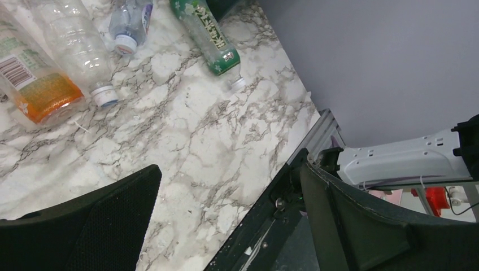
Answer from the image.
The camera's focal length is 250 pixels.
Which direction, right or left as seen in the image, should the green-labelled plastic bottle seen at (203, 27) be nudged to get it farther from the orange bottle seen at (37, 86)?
right
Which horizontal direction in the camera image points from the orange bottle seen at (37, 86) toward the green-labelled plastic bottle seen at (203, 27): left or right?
right
